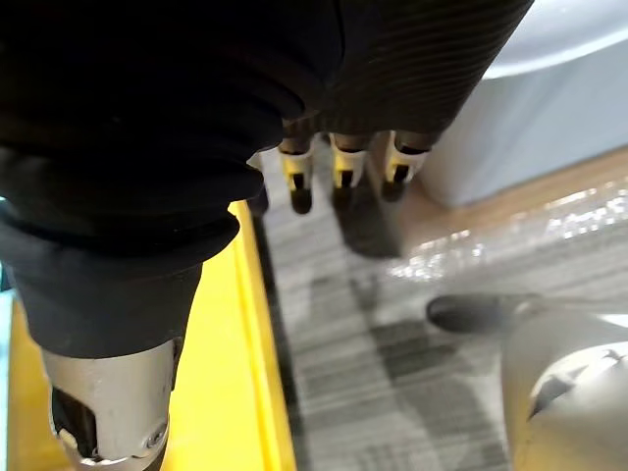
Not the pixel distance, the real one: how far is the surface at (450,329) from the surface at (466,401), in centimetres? 12.0cm
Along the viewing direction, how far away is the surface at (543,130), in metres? 0.269m
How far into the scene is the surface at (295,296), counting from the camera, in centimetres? 61.7cm
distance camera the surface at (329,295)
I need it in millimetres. 599mm
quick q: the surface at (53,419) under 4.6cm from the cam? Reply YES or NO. NO
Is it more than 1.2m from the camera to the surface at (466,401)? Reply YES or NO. NO
